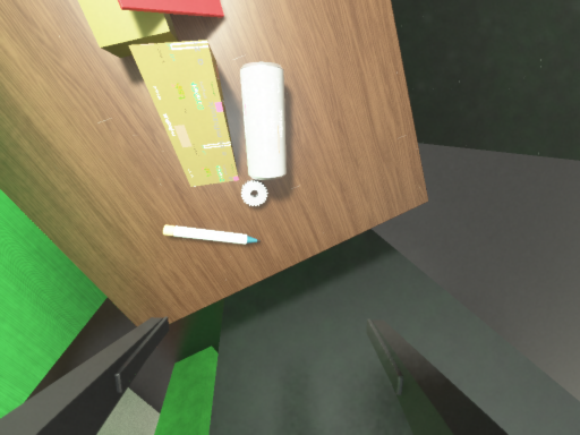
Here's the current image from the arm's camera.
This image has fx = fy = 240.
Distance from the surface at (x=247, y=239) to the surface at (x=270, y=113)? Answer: 191 millimeters
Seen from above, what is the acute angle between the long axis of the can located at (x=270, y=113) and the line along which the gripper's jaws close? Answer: 88°
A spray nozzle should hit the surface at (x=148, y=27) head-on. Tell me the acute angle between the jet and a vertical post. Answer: 0°
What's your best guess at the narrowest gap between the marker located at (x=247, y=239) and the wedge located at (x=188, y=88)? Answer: 63 millimeters
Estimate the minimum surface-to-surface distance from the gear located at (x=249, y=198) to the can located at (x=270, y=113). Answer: 8 millimeters
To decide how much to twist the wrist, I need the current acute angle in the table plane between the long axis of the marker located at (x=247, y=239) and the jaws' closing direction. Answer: 12°
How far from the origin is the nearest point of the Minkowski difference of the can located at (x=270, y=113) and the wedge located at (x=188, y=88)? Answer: 19 millimeters
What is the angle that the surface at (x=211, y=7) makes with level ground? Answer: 37°
